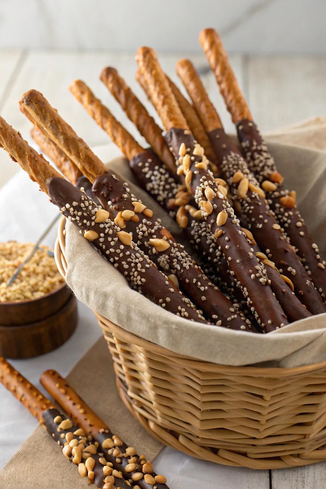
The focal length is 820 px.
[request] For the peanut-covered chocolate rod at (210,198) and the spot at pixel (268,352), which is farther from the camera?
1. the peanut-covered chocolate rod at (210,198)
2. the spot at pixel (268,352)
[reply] 1
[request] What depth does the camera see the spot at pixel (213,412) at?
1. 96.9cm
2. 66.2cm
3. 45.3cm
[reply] 3
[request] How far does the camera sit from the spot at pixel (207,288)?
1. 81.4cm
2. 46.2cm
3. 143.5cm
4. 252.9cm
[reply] 2
